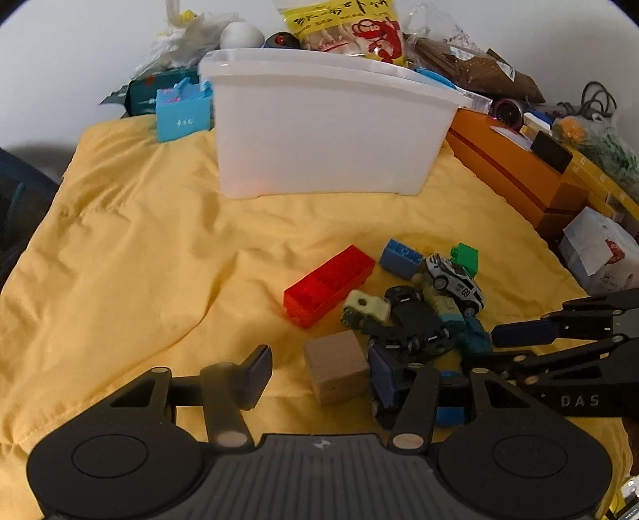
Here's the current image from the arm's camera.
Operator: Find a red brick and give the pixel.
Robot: (x=329, y=285)
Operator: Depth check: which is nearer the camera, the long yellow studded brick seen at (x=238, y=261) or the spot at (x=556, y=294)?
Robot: not in frame
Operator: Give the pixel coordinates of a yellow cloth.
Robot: (x=139, y=239)
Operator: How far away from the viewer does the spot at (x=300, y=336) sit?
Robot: 0.186 m
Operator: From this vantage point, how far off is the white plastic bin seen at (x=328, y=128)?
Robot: 0.243 m
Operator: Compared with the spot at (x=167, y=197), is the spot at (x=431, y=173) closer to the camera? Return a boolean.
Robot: false
